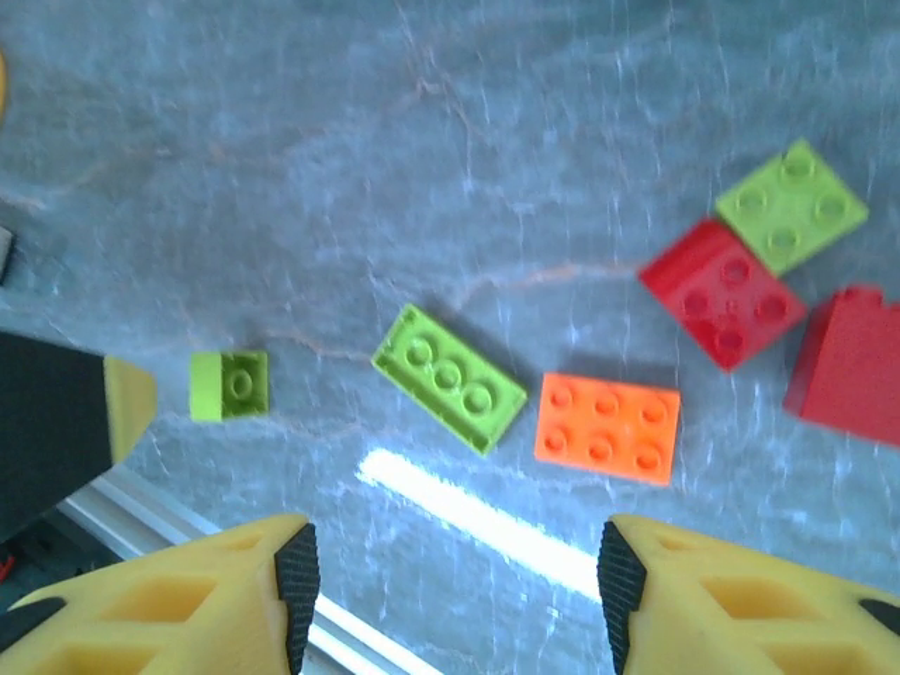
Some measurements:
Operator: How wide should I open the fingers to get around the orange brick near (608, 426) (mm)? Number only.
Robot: 32
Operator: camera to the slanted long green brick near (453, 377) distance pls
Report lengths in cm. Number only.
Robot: 22.9
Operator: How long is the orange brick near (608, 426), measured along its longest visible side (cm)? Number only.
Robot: 4.7
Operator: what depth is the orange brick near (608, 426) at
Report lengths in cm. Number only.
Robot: 19.4
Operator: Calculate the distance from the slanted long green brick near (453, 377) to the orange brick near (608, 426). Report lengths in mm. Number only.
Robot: 66
